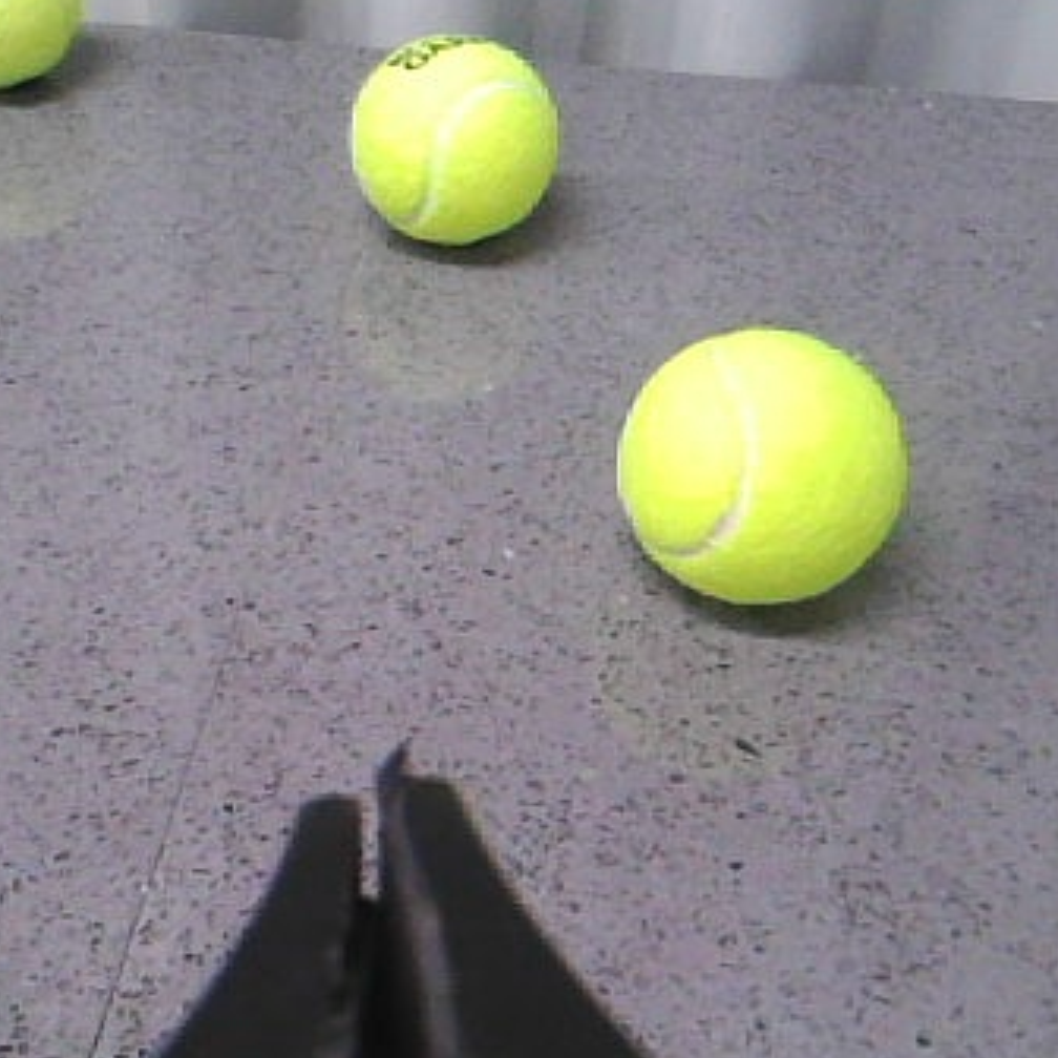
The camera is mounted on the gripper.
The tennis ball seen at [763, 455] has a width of 6.6 cm.
